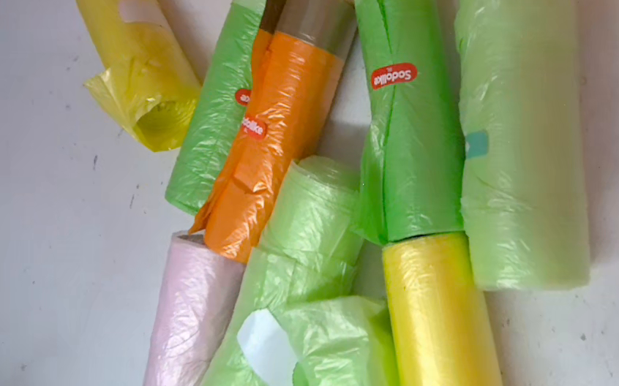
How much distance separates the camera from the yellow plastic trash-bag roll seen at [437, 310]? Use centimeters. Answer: That's 21.6 centimeters.
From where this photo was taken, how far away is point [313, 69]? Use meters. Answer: I'd say 0.272 meters.
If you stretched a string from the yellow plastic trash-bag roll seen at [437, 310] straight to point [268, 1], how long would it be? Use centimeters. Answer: Roughly 17.7 centimeters.
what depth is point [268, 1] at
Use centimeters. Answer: Its depth is about 27.4 centimeters.
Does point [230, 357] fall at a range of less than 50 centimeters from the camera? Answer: Yes.
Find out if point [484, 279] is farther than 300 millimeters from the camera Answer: No.
